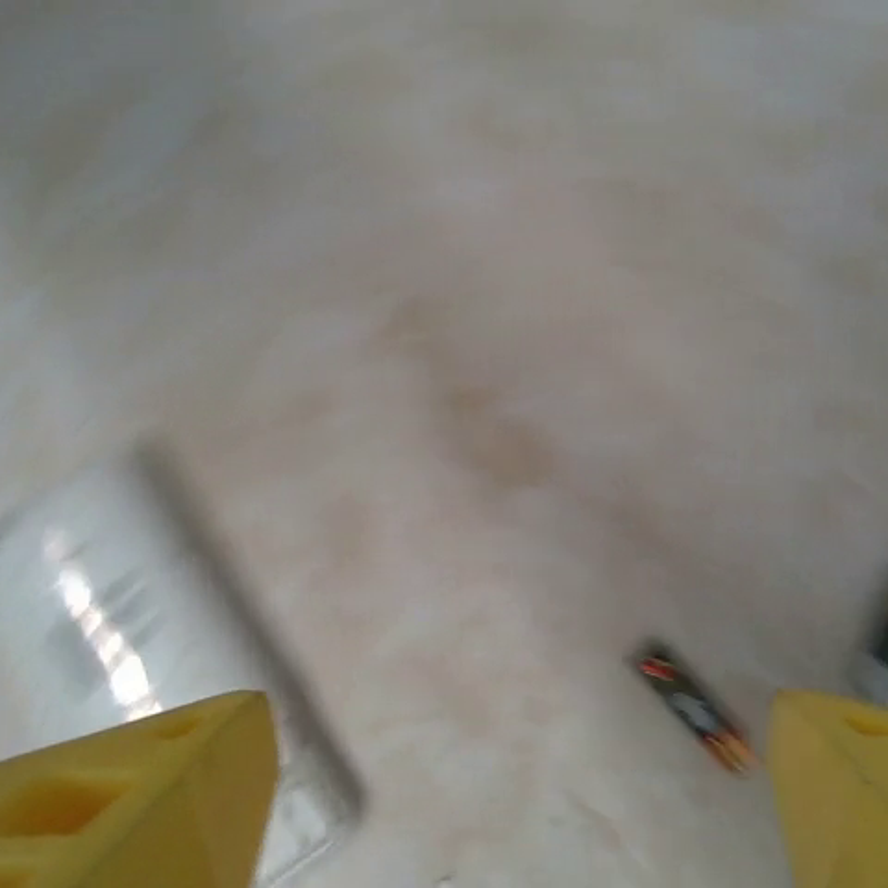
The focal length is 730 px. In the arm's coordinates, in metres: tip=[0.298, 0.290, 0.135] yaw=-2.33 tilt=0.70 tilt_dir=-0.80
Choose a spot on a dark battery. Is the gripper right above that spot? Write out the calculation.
Dark battery: at (700, 711)
Going straight down, the gripper lands at: (506, 674)
Offset right in the picture ≈ 0.055 m
Offset up in the picture ≈ -0.010 m
Picture right, in the arm's axes = (cos(yaw), sin(yaw)) = (cos(-2.33), sin(-2.33)) = (-0.688, -0.725)
Picture up, in the arm's axes = (-sin(yaw), cos(yaw)) = (0.725, -0.688)
Move = offset right * picture right + offset up * picture up = 0.055 * (-0.688, -0.725) + (-0.010) * (0.725, -0.688) = (-0.045, -0.033) m
Goal = tip + move = (0.298, 0.290) + (-0.045, -0.033) = (0.253, 0.257) m
Distance to move = sqrt((-0.045)^2 + (-0.033)^2) = 0.056 m
Lined up (within 0.02 m)? 0.056 >= 0.02, so no
